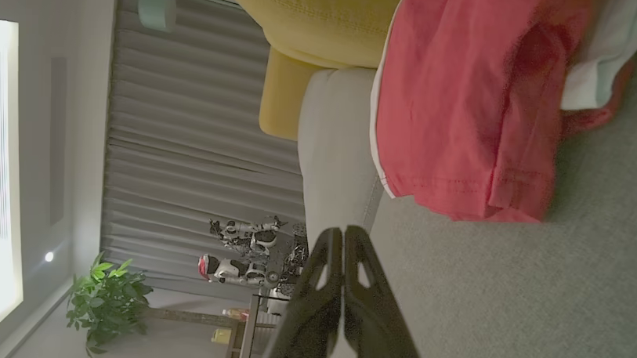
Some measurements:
how far apart the spot at pixel (120, 95) and the spot at pixel (21, 195)
Give it in m. Digits only. 1.21
How much further away from here is the spot at pixel (120, 95) than the spot at pixel (522, 32)? Give it in m. Digits only. 3.61
Camera-to-spot at pixel (635, 144) range? Give it in m. Digits only. 0.14
Where along the depth axis is the spot at pixel (99, 236), counting from the camera? Give it in m. Digits only. 4.01
Using depth, how far is the spot at pixel (250, 135) from the spot at pixel (99, 236)? Give it in m. Digits only. 1.87
Guess how far the spot at pixel (250, 135) is from the lens. Give it in m. Digits only. 3.89
What is the range offset of the spot at pixel (63, 184) behind the spot at pixel (21, 195)? Give it in m. Digits only. 0.58
